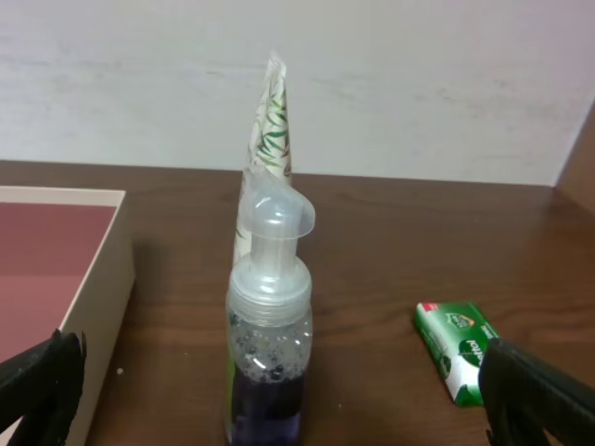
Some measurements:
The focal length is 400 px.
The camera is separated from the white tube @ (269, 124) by 252 millimetres.
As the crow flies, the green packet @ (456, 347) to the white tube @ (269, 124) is 215 millimetres.
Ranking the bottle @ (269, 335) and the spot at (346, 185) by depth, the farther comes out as the spot at (346, 185).
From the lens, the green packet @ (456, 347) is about 307 millimetres away.
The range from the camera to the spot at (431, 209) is 565 millimetres.
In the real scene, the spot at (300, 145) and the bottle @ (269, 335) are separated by 446 millimetres, point to point.
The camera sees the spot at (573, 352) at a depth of 357 millimetres.
